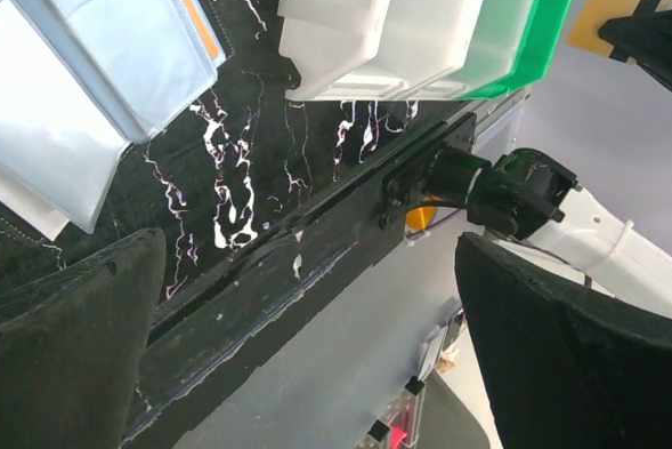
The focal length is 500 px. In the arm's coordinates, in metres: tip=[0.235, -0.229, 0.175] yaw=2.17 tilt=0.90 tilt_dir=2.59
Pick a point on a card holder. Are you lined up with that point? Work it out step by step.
Card holder: at (56, 74)
Spot straight below the gripper: (74, 110)
Error right in the picture ≈ -0.003 m
Error up in the picture ≈ 0.018 m
Picture right, in the arm's axes = (cos(yaw), sin(yaw)) = (cos(2.17), sin(2.17)) = (-0.564, 0.826)
Picture up, in the arm's axes = (-sin(yaw), cos(yaw)) = (-0.826, -0.564)
Move = error right × picture right + error up × picture up = -0.003 × (-0.564, 0.826) + 0.018 × (-0.826, -0.564) = (-0.013, -0.013) m
Goal = tip + move = (0.235, -0.229) + (-0.013, -0.013) = (0.222, -0.242) m
Distance to move = √((-0.013)² + (-0.013)²) = 0.018 m
Lined up (within 0.02 m)? 0.018 < 0.02, so yes
